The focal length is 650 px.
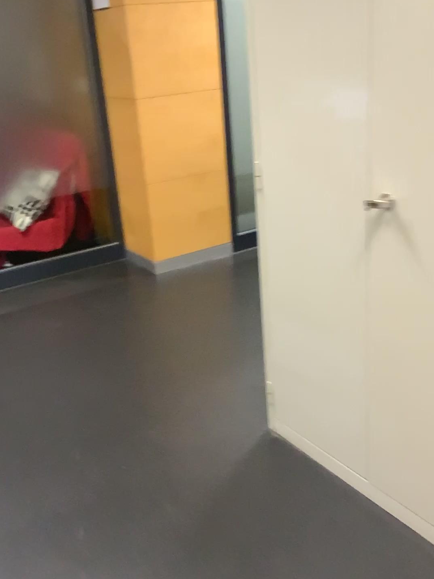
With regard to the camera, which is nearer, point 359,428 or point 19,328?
point 359,428

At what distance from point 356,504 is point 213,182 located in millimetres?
2677

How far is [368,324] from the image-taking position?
1.83m

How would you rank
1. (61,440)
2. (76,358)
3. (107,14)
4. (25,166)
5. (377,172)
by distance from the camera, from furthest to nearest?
(25,166) > (107,14) > (76,358) > (61,440) > (377,172)

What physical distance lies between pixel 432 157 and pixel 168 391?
1.61 meters

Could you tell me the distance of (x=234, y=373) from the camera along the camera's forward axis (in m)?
2.86

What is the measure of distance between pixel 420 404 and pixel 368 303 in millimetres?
299

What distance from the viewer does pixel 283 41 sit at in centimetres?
181

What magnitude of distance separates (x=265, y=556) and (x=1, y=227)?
9.52ft

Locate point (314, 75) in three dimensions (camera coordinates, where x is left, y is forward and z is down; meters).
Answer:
(-0.26, 1.74, -0.58)

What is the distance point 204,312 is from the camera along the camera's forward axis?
11.5 feet

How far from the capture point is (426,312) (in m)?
1.63

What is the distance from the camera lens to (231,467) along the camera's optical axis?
2229 millimetres

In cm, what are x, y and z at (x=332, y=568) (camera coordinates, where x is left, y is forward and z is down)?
(-31, 177, 75)

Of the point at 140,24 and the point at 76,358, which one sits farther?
the point at 140,24

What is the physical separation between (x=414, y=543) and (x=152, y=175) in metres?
2.70

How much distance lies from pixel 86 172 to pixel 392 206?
3.01 m

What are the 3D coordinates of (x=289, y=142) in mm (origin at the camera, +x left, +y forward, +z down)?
(-214, 1905, -432)

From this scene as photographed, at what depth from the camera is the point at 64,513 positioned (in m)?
2.07

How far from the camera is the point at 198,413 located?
2571mm

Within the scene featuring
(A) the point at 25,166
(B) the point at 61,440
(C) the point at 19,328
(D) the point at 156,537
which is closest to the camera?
(D) the point at 156,537

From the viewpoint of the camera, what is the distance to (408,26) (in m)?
1.45

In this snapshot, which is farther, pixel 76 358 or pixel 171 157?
pixel 171 157
